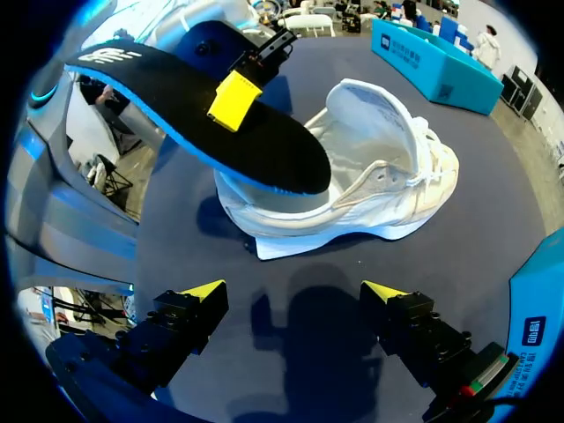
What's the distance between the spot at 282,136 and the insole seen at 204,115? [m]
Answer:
0.058
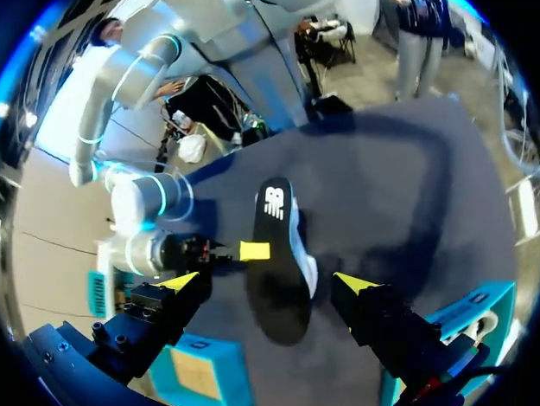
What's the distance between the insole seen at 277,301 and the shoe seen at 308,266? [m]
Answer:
0.186
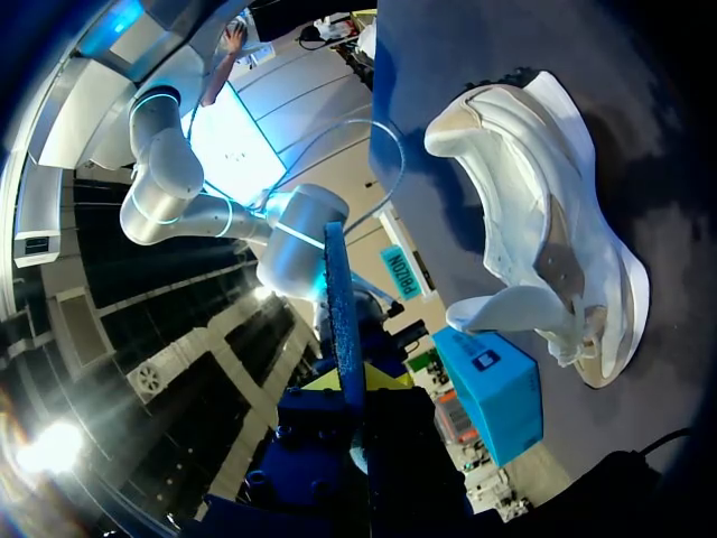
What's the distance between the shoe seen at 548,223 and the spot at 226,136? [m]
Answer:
1.971
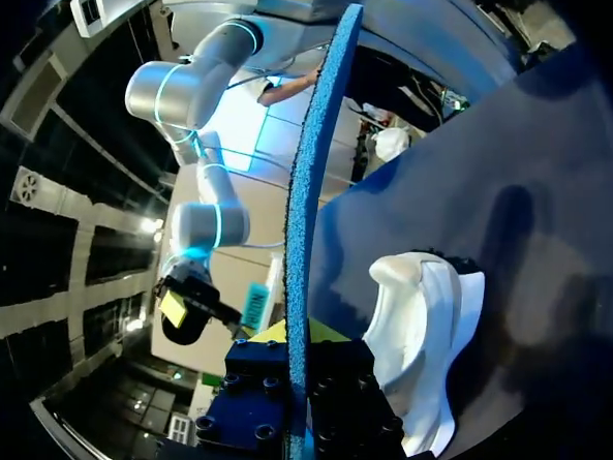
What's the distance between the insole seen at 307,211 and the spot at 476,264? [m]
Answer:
0.235
